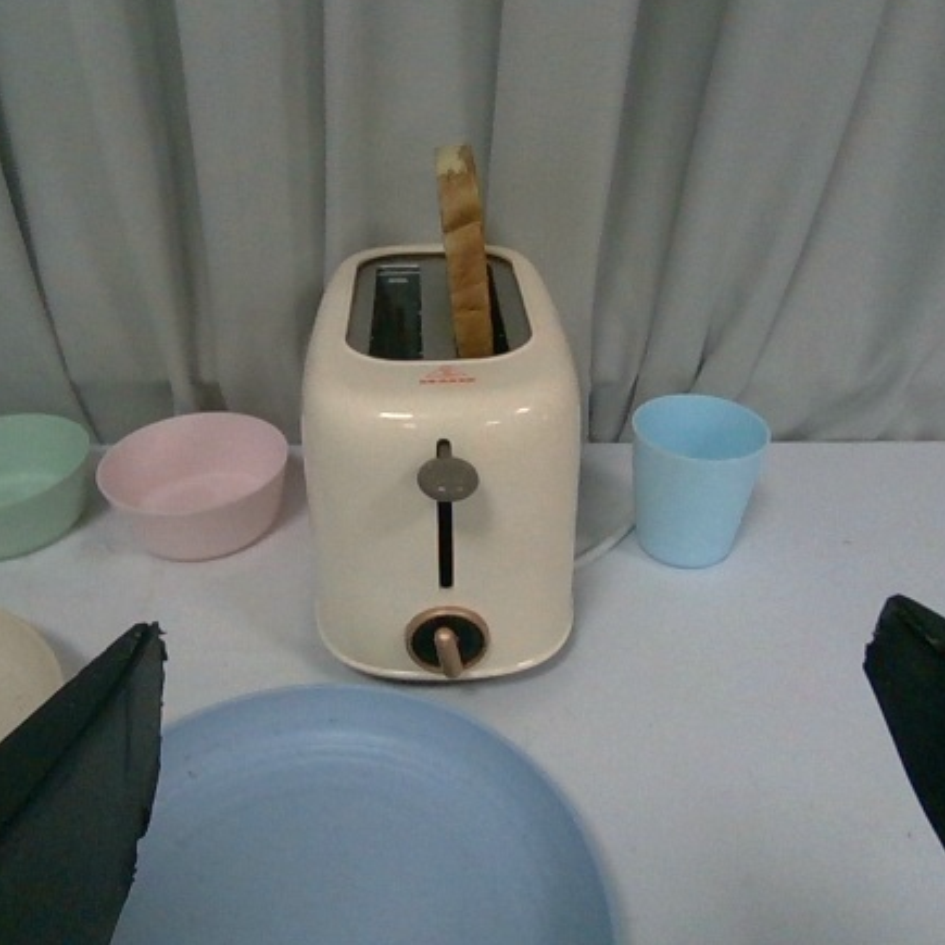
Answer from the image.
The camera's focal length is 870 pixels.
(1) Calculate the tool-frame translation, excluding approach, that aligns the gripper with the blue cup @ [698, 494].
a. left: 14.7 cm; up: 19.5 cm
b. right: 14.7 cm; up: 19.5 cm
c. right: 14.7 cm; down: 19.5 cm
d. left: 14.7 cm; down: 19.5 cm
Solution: c. right: 14.7 cm; down: 19.5 cm
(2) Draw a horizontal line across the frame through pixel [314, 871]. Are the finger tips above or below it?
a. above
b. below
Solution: a. above
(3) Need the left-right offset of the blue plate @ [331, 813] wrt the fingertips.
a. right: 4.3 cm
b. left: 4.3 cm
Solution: b. left: 4.3 cm
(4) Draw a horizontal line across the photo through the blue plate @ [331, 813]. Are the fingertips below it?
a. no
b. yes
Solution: a. no
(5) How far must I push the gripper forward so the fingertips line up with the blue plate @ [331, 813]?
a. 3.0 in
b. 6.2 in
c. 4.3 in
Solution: b. 6.2 in
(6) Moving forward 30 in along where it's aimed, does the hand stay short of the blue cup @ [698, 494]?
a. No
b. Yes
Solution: a. No
